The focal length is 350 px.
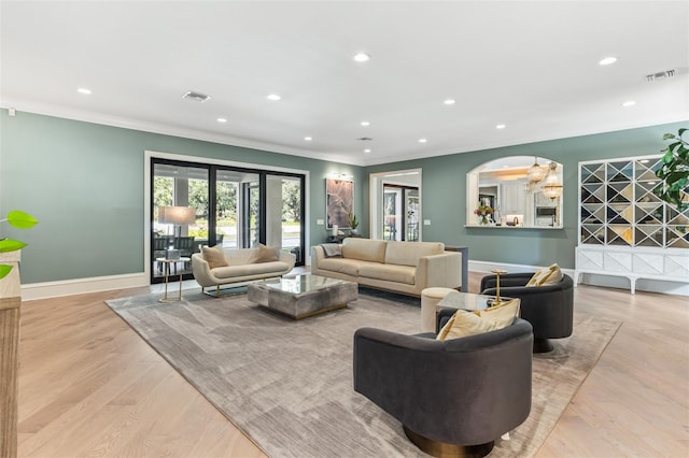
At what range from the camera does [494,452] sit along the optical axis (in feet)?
5.96

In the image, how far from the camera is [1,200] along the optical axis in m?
4.78

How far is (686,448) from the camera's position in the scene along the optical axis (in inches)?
74.2

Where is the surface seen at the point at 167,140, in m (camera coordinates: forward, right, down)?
(6.24, -3.14, -1.58)

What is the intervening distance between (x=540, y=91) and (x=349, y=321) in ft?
12.1

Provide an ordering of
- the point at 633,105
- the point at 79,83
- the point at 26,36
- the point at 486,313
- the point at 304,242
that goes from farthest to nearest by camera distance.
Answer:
the point at 304,242
the point at 633,105
the point at 79,83
the point at 26,36
the point at 486,313

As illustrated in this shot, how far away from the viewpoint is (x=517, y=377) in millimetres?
1747

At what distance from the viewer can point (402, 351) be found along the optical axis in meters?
1.77

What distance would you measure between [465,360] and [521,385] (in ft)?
1.33

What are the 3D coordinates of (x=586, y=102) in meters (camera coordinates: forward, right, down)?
(4.79, 3.30, -1.73)

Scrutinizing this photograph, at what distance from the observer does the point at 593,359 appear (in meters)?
3.00

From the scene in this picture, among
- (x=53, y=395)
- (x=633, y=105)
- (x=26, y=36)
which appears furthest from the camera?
(x=633, y=105)

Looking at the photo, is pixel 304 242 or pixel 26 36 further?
pixel 304 242

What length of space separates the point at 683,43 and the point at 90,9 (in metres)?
4.97

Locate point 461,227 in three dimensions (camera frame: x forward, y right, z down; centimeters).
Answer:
(798, 265, -4)

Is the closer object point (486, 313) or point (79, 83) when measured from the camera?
point (486, 313)

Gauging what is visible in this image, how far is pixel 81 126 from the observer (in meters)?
5.37

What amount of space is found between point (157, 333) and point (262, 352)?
1262 millimetres

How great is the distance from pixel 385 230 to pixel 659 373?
806cm

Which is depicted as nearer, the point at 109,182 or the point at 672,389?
the point at 672,389

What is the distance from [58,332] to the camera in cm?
366

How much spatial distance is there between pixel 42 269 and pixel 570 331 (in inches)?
262

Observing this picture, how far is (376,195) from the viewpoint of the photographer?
9781 mm
